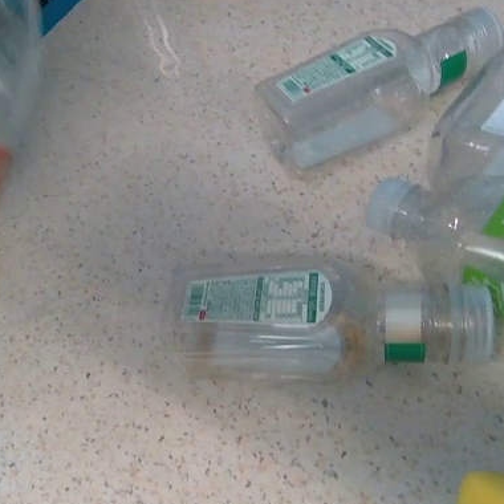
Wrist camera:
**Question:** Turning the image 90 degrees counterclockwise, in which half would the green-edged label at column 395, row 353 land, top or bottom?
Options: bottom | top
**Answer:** top

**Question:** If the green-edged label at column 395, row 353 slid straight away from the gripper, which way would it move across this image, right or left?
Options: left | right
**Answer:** right

